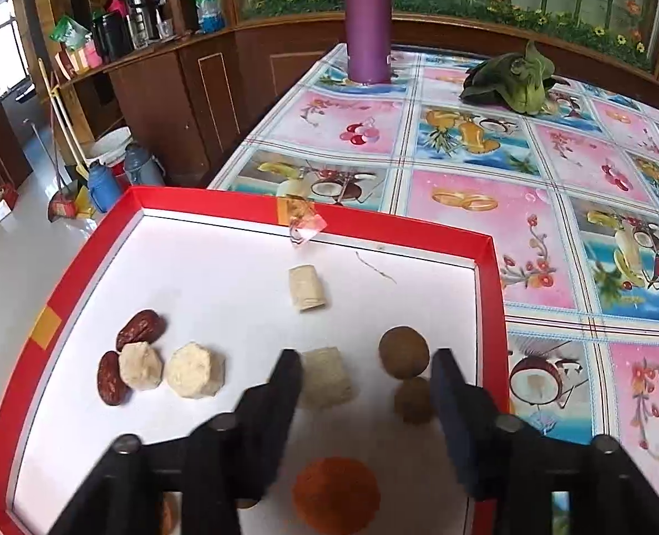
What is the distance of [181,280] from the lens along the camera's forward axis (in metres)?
0.204

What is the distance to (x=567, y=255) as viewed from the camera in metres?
0.207

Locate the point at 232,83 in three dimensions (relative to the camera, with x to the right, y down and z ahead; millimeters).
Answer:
(-422, -763, 1244)

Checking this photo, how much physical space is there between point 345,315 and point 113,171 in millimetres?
1622

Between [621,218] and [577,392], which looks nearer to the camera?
[577,392]

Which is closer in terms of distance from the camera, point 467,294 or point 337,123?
point 467,294

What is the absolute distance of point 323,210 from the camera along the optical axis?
0.205 m

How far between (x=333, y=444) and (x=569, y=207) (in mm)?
263

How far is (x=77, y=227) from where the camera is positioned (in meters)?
1.535

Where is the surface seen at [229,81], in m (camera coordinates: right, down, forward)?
(-0.430, -0.769, 1.227)

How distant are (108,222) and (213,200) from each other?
8.3 cm

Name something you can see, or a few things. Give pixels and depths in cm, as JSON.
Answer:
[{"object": "brown round fruit", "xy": [404, 348], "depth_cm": 15.2}, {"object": "red tray", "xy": [493, 307], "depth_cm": 16.2}]

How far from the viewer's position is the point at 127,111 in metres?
1.254

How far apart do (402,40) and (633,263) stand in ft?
3.749

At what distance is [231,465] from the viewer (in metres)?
0.069

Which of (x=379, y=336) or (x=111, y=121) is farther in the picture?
(x=111, y=121)

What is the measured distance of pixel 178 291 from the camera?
0.199m

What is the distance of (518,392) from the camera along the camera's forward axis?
15.2 centimetres
